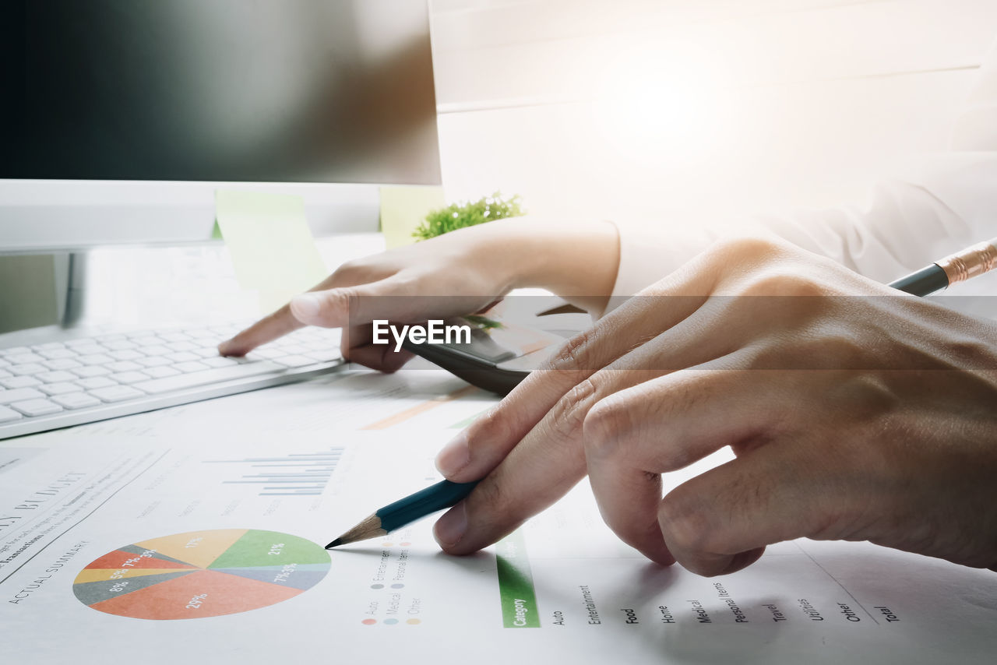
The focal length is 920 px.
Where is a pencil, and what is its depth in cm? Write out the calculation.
Pixel: (406, 511)
Endpoints: (325, 547), (477, 480)
Span in the image = √((477 - 325)² + (547 - 480)²) = 166 px
Actual span ≈ 4.2 cm
Distance = focal length × actual span / span in the image = 920 × 4.2 / 166 = 23.3 cm
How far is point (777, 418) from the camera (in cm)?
21.2
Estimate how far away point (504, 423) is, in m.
0.245
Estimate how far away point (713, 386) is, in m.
0.215
